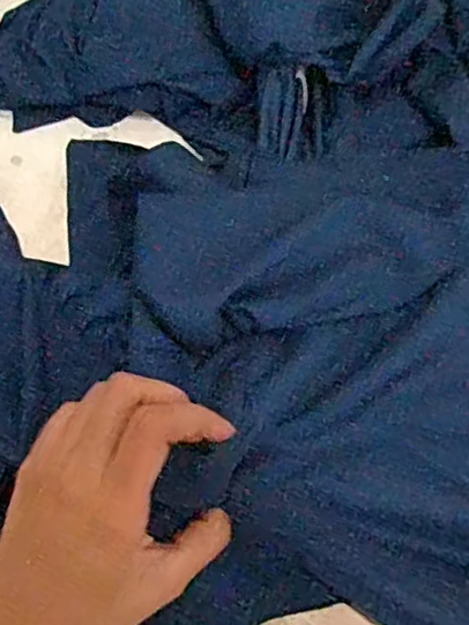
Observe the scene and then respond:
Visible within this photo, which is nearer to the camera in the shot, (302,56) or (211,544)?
(211,544)

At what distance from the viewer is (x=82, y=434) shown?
0.302 m

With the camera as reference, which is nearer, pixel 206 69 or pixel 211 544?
pixel 211 544

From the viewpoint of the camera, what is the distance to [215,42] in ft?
1.794

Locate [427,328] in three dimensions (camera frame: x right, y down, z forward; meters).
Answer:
(0.110, 0.008, 0.413)

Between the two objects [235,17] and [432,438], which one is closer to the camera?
[432,438]

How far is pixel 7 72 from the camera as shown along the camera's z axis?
54.7cm

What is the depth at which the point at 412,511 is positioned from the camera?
385mm

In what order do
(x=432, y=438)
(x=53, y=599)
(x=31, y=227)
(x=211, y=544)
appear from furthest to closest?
(x=31, y=227) → (x=432, y=438) → (x=211, y=544) → (x=53, y=599)

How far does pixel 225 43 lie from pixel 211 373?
291mm

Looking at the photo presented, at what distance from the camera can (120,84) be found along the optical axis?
55.8 centimetres

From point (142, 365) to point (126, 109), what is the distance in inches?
10.14

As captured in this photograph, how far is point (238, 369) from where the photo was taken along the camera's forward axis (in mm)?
395

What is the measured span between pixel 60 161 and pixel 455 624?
0.411 m

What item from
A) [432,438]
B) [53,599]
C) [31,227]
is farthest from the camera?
[31,227]

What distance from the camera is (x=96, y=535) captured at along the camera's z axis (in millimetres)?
293

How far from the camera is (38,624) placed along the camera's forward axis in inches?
11.74

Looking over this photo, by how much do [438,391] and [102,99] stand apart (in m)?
0.350

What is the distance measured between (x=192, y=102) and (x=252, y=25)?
0.250 ft

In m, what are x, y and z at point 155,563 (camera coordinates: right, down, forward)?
(-0.036, 0.110, 0.314)

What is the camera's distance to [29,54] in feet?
1.802

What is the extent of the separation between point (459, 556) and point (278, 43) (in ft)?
1.258

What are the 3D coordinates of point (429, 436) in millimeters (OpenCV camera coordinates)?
(104, 66, 394)
